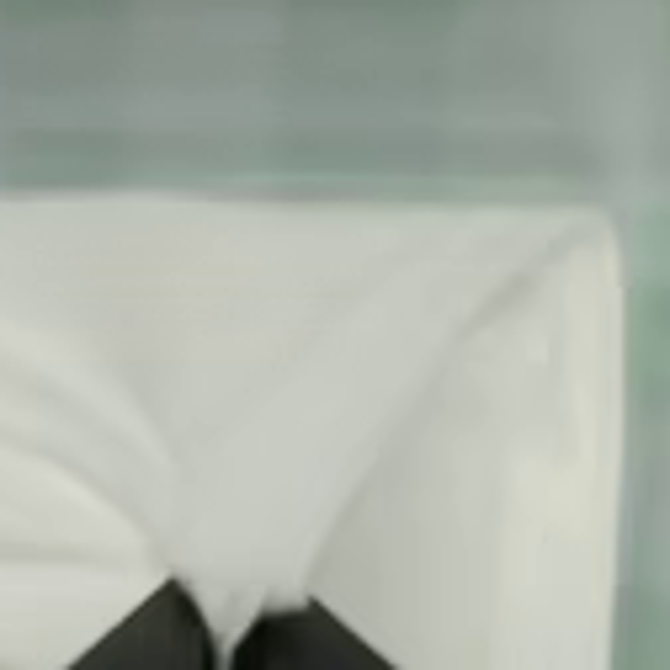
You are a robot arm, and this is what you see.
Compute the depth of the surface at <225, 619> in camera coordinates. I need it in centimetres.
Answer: Roughly 19 cm.
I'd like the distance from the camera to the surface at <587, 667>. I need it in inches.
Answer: Close to 11 in.
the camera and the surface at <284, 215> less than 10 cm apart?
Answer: no
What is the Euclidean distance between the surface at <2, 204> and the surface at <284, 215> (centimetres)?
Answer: Roughly 9 cm.
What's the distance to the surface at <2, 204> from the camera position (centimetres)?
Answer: Around 32 cm.
